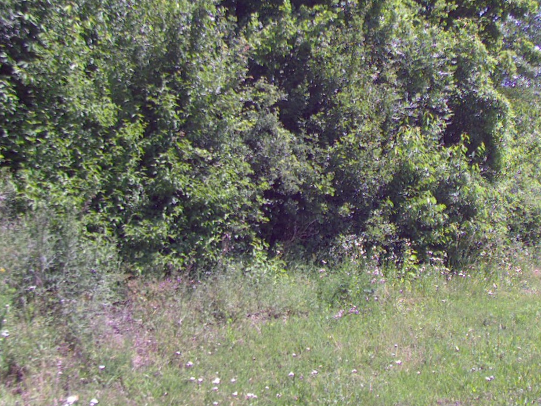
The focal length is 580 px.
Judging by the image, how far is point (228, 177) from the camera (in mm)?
7391

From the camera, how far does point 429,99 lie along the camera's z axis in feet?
40.2

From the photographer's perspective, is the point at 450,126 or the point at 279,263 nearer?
the point at 279,263

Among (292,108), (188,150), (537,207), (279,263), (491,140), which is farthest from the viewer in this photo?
(537,207)

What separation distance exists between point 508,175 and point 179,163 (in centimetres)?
1224

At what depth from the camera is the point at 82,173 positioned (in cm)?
676

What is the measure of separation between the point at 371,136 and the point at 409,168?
1.07m

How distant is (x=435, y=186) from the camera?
1115cm

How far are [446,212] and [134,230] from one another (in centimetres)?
656

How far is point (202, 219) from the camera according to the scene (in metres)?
7.30

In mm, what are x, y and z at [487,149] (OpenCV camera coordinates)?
(5021, -1183, 13395)

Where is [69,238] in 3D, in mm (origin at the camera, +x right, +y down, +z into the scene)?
(-1977, 339, 5679)

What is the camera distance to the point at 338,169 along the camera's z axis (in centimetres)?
940

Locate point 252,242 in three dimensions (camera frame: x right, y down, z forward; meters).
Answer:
(-0.26, 0.55, 8.32)

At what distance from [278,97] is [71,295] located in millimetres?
4845

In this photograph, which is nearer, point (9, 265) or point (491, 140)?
point (9, 265)

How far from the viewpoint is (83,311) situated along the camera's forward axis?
17.8 feet

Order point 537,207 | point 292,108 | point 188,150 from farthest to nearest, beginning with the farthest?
point 537,207 > point 292,108 > point 188,150

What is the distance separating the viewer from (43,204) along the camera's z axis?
5395 mm

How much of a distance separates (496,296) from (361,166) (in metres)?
3.28

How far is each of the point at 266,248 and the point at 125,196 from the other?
3.05 metres

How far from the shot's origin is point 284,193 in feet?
31.5

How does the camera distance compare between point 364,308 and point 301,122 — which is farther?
point 301,122
